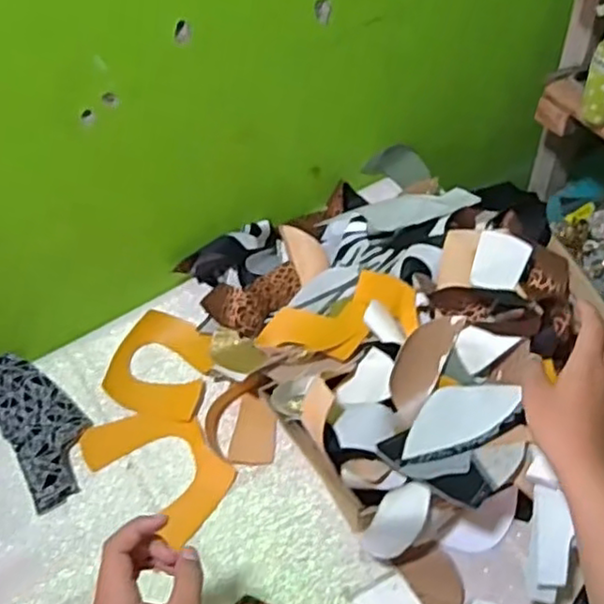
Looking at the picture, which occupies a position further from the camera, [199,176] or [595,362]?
[199,176]

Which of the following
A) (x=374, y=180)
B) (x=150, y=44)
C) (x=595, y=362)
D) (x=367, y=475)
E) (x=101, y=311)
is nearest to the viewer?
(x=595, y=362)

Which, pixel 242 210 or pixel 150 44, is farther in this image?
pixel 242 210

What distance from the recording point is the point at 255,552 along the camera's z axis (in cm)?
66.5

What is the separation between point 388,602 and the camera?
617mm

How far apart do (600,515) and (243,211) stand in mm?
562

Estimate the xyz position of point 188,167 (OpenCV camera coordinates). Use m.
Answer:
(-0.121, -0.145, 0.765)

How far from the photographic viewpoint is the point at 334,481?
591 mm

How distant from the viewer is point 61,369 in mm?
822

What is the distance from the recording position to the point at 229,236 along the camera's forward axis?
85.3cm

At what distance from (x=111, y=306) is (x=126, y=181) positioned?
0.547 feet

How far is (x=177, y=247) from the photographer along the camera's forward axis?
0.820m

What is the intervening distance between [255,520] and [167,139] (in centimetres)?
40.3

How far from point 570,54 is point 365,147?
313 millimetres

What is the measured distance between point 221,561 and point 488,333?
1.124ft

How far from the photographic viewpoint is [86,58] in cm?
63.1

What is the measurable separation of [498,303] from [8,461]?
529 millimetres

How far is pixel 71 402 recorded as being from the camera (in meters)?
0.768

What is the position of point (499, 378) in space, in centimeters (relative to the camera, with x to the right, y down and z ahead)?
(18.7, 7.3, 61.7)

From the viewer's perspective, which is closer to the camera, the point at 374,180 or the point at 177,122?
the point at 177,122

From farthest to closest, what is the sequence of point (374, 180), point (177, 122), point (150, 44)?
1. point (374, 180)
2. point (177, 122)
3. point (150, 44)

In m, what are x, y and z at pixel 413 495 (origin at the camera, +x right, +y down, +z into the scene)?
(0.097, 0.168, 0.568)

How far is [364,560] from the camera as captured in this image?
0.644 m
